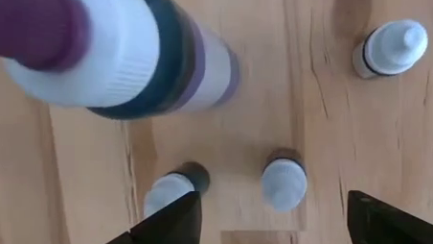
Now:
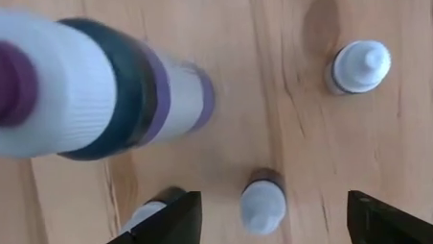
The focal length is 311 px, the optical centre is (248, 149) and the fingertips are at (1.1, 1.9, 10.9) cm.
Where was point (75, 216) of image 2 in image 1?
[92, 186]
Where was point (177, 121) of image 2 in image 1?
[205, 93]
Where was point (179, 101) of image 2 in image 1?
[210, 73]
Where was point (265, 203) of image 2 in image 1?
[287, 181]
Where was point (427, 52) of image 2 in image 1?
out of view
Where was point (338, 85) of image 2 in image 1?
[369, 66]
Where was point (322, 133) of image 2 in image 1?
[346, 115]
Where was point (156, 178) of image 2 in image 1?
[176, 151]
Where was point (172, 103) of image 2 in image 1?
[206, 73]
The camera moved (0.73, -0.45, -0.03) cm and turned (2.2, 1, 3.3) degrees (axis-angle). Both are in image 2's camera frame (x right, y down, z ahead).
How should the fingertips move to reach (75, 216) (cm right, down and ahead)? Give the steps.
Same point in image 1: (92, 186)
Lens distortion: small, but the shift is too small to rely on once the turn is undone
Estimated depth ≈ 16.3 cm
Right of the camera ≈ -9.2 cm
Down from the camera ≈ 3.6 cm
From the fingertips = (right, down, depth) − fingertips = (-9.2, 3.6, 16.3) − (1.1, 1.9, 10.9) = (-10.3, 1.7, 5.4) cm
Is that point where the fingertips would close? no
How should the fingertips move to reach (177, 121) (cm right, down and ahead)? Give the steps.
Same point in image 1: (205, 93)
Lens distortion: small
Without the rotation = (205, 93) rotated by (-2.2, -1, -3.3) degrees = (197, 108)
Disparity in x = 197 − 177 = 20 px
Pixels from centre = 197 − 248 = -51 px
Depth = (focal length × move right − pixels from centre × move ahead) ÷ disparity = (311 × 0.73 − (-51) × (-0.03)) ÷ 20 = (227.03 − 1.53) ÷ 20 = 225.5 ÷ 20 = 11.3 cm
Right of the camera = (x − centre x) × depth ÷ focal length = (177 − 248) × 11.3 ÷ 311 = -2.6 cm
Down from the camera = (y − centre y) × depth ÷ focal length = (121 − 149) × 11.3 ÷ 311 = -1.0 cm
From the fingertips = (right, down, depth) − fingertips = (-2.6, -1.0, 11.3) − (1.1, 1.9, 10.9) = (-3.7, -2.9, 0.4) cm
Is that point where the fingertips would close? no
